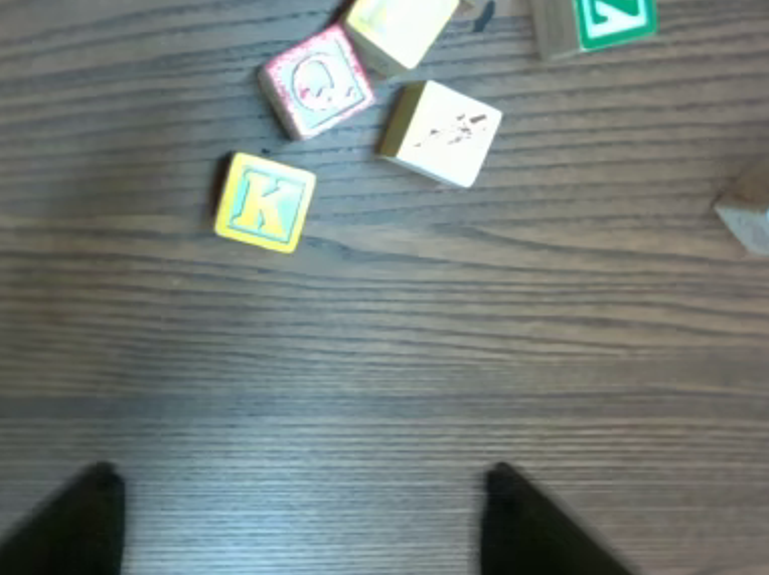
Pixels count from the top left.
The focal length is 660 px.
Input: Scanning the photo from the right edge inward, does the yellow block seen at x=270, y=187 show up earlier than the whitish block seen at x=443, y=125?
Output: no
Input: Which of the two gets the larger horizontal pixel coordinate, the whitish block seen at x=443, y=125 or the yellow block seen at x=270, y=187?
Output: the whitish block
